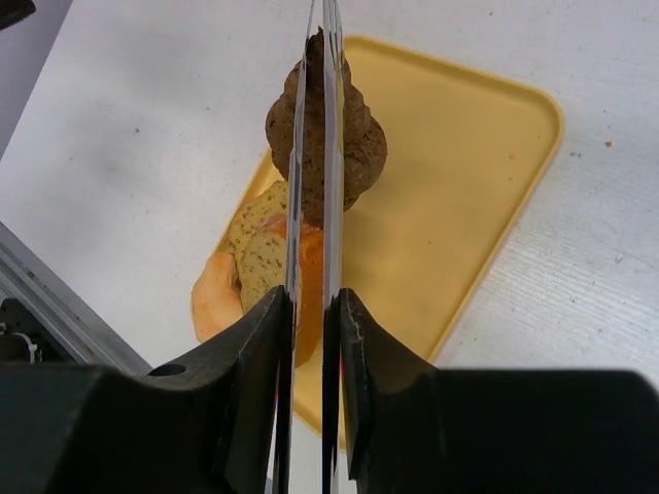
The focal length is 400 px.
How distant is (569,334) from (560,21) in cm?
23.1

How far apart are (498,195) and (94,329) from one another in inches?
18.11

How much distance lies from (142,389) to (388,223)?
299mm

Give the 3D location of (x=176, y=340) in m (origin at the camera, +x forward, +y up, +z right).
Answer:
(0.408, -0.088, -0.155)

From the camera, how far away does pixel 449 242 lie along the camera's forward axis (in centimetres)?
30.8

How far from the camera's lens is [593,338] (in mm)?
262

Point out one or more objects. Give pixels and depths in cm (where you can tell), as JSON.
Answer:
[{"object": "pale bun", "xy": [211, 298], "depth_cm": 34.1}, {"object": "orange roll", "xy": [309, 273]}]

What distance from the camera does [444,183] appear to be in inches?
12.43

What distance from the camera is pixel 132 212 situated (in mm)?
461

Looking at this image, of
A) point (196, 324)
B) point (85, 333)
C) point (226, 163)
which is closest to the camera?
point (196, 324)

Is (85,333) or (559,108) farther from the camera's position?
(85,333)

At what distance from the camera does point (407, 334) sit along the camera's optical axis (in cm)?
31.1

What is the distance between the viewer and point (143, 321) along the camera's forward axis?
0.430 metres

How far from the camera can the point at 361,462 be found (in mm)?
65

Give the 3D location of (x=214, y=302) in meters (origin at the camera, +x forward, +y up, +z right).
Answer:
(0.340, -0.041, -0.097)

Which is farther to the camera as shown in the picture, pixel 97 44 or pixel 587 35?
pixel 97 44

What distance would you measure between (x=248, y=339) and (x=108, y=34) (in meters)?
0.603

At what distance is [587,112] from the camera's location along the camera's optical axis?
11.14 inches
